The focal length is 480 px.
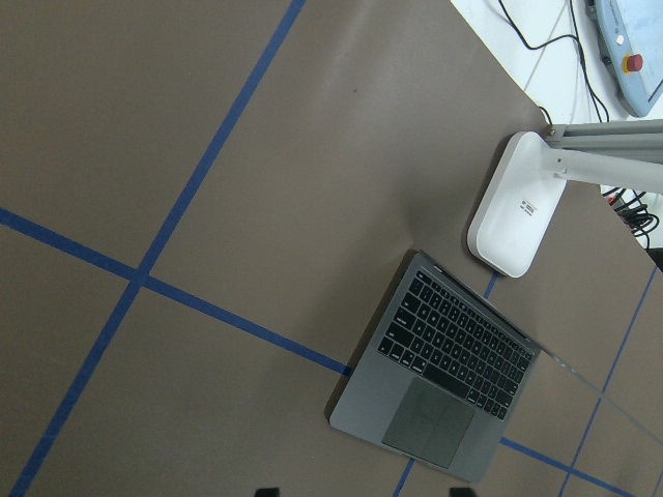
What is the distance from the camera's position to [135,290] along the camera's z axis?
0.384 meters

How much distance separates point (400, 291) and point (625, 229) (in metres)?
0.484

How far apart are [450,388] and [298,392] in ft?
0.705

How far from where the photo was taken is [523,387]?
68.6 centimetres

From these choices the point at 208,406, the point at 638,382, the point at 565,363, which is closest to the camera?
the point at 208,406

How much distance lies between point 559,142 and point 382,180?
266 millimetres

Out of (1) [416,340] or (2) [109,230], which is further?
(1) [416,340]

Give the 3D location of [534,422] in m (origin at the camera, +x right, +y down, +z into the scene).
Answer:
(0.306, 0.261, 0.726)

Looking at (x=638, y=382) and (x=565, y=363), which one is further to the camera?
(x=638, y=382)

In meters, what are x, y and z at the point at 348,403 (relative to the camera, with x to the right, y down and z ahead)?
(0.018, 0.164, 0.516)

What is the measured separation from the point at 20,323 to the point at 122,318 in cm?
6.9

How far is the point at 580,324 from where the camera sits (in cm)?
75.4

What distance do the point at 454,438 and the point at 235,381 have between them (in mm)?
326

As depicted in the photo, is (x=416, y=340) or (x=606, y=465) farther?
(x=606, y=465)

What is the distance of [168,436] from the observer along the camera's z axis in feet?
1.373

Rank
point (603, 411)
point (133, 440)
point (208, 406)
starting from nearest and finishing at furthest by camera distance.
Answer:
point (133, 440)
point (208, 406)
point (603, 411)

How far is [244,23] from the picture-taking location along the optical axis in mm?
398

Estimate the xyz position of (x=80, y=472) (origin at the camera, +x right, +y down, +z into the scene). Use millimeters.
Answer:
(-201, 178, 384)

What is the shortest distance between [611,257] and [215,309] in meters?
0.654

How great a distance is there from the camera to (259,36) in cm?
40.6

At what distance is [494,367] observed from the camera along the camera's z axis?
642 millimetres

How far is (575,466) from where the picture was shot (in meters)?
0.819

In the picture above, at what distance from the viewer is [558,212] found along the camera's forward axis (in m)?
0.675
